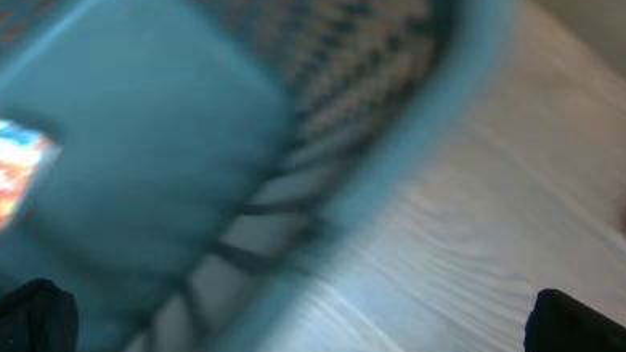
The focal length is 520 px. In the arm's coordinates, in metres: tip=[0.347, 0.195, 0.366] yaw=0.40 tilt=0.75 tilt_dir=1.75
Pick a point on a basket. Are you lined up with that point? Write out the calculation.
Basket: pixel (211, 2)
Where the gripper would land, going straight down: (235, 290)
Gap right in the image ~ -0.014 m
Gap up in the image ~ 0.222 m
Image right, in the arm's axes = (cos(yaw), sin(yaw)) = (cos(0.40), sin(0.40)) = (0.921, 0.389)
Image up, in the arm's axes = (-sin(yaw), cos(yaw)) = (-0.389, 0.921)
Move = gap right * image right + gap up * image up = -0.014 * (0.921, 0.389) + 0.222 * (-0.389, 0.921) = (-0.099, 0.199) m
Target = tip + move = (0.347, 0.195) + (-0.099, 0.199) = (0.248, 0.394) m
Length of the move = sqrt((-0.099)**2 + 0.199**2) = 0.222 m
Lined up (within 0.02 m)? 0.222 >= 0.02, so no
